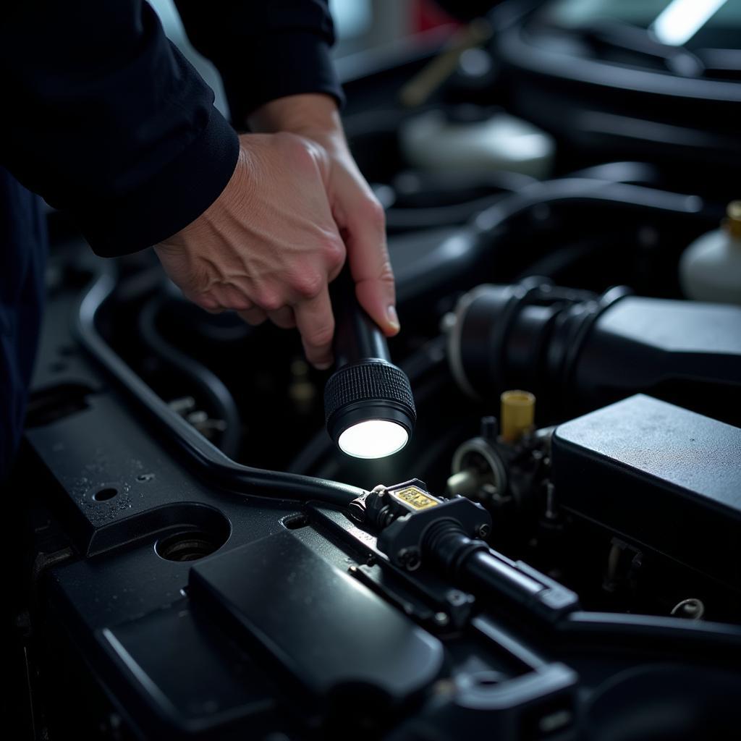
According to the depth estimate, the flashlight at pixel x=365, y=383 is 62.6 cm from the camera.
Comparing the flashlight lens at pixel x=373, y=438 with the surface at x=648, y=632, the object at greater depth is the flashlight lens at pixel x=373, y=438.
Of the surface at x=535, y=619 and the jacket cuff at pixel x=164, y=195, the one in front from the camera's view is the surface at x=535, y=619.
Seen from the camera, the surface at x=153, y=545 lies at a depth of 60.9 cm.
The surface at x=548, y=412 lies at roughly 76.3 cm from the camera.
